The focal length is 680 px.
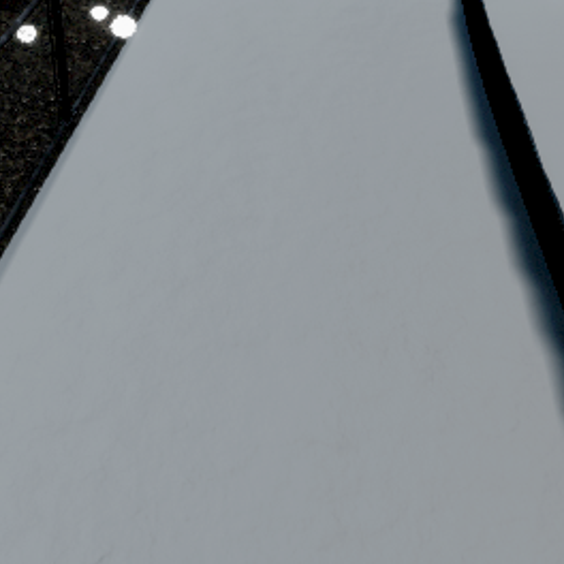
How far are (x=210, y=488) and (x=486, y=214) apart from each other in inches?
105

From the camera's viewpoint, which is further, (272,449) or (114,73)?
(114,73)

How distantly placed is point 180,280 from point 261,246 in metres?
0.58

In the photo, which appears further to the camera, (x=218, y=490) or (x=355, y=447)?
(x=355, y=447)

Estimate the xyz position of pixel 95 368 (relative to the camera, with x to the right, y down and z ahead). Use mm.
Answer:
(-861, 384, 3184)

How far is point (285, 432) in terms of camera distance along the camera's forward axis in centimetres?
336

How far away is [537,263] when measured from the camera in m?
4.50

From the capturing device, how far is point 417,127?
533cm

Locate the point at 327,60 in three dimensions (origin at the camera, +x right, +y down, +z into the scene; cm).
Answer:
(39, -183, 556)

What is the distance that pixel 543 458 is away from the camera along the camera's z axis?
144 inches

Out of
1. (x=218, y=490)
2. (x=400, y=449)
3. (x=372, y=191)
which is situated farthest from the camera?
(x=372, y=191)

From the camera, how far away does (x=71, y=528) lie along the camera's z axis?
2.75m

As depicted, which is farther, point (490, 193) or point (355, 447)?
point (490, 193)

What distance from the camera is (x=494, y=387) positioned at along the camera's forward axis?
3.88 m

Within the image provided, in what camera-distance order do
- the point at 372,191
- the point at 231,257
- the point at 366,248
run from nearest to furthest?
the point at 231,257 < the point at 366,248 < the point at 372,191

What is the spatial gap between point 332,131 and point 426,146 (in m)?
0.72

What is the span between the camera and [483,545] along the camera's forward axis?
3359 millimetres

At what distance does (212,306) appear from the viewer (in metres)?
3.56

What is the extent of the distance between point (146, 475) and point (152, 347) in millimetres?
595

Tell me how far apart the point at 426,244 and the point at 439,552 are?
179 cm

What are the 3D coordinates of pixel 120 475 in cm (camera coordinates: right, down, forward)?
(-66, 75, 291)

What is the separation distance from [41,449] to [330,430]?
4.32ft

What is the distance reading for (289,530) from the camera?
10.2ft
